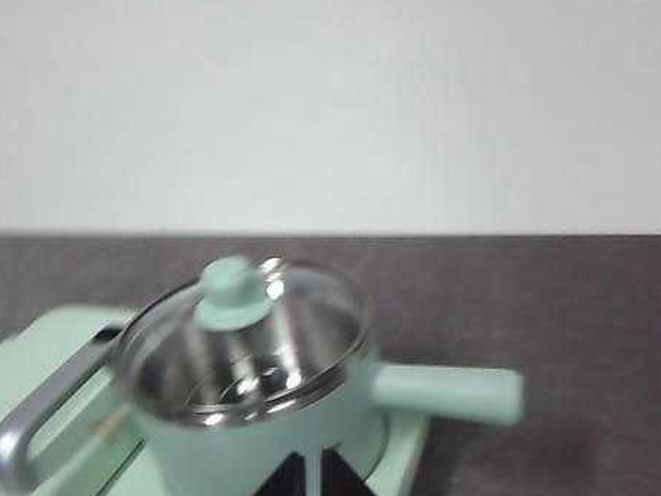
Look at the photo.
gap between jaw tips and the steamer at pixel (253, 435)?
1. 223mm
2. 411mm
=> 1
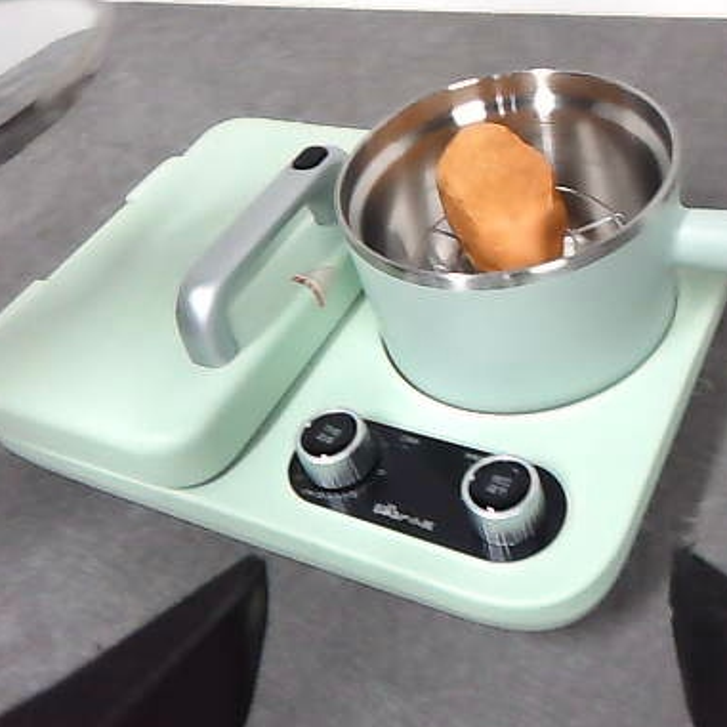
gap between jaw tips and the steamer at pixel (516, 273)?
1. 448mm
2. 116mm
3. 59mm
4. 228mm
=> 4
